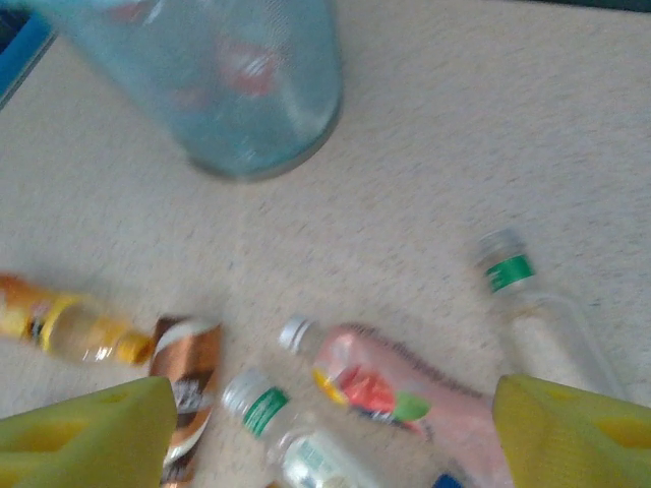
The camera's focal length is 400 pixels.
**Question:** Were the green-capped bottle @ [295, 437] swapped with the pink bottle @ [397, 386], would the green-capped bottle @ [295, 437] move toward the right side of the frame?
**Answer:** yes

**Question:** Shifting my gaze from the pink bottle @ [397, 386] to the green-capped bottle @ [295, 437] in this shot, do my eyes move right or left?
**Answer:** left

